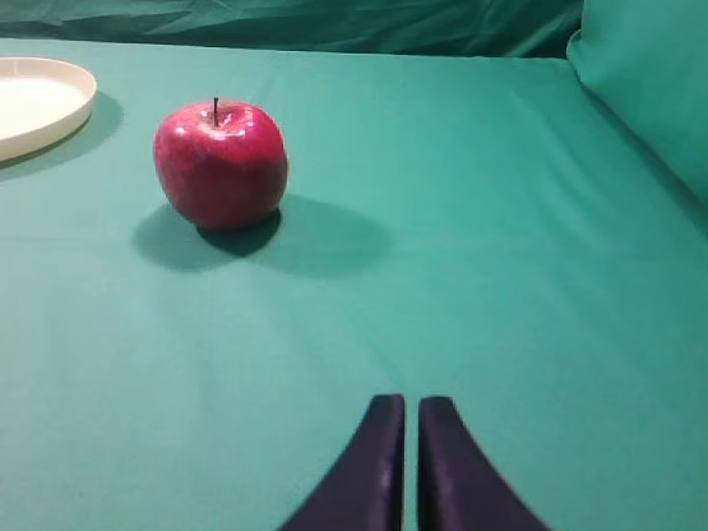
Prompt: Planning a pinch grasp: is the apple narrower than the 200 millimeters finger gap?
Response: Yes.

Prompt: How far is the apple from where the picture was taken? Reply in plain English.
Response: Around 346 millimeters.

